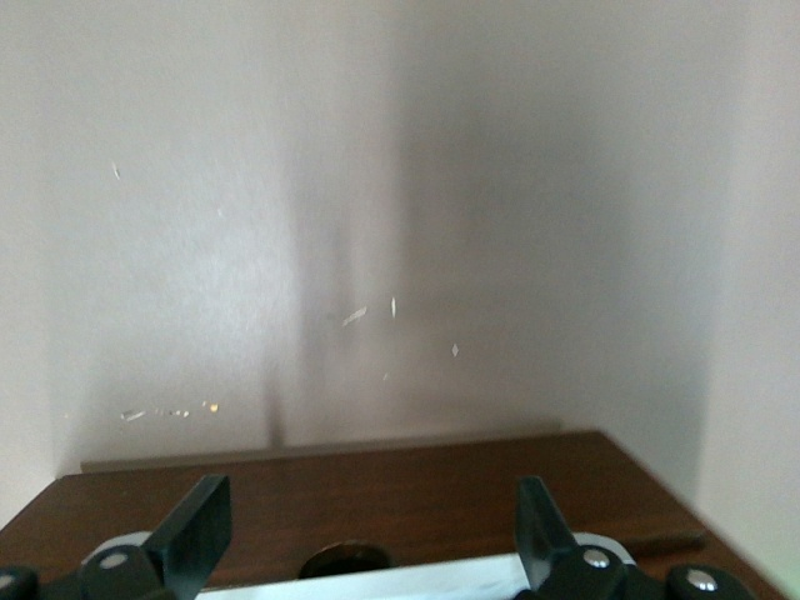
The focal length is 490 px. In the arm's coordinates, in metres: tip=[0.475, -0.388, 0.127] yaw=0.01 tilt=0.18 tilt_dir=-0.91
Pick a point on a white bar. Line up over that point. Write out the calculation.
White bar: pixel (411, 583)
Spot straight below the gripper: (362, 357)
Error right in the image ≈ 0.011 m
Error up in the image ≈ -0.026 m
Image right, in the arm's axes = (cos(yaw), sin(yaw)) = (cos(0.01), sin(0.01)) = (1.000, 0.010)
Image up, in the arm's axes = (-sin(yaw), cos(yaw)) = (-0.010, 1.000)
Move = error right × image right + error up × image up = 0.011 × (1.000, 0.010) + (-0.026) × (-0.010, 1.000) = (0.011, -0.026) m
Goal = tip + move = (0.475, -0.388) + (0.011, -0.026) = (0.486, -0.414) m
Length of the move = √(0.011² + (-0.026)²) = 0.028 m
Lined up before moving (within 0.02 m)? 0.028 ≥ 0.02, so no
